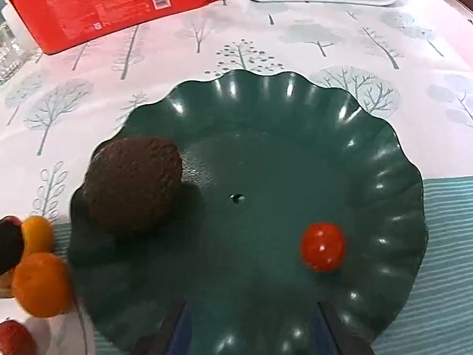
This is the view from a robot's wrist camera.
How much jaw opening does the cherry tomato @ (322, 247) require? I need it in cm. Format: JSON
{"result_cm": 2.7}
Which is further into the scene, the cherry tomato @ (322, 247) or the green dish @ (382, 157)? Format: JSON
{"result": "green dish"}
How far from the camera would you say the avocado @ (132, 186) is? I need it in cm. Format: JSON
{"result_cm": 17.8}
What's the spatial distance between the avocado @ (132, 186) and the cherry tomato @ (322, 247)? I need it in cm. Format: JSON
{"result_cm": 11.4}
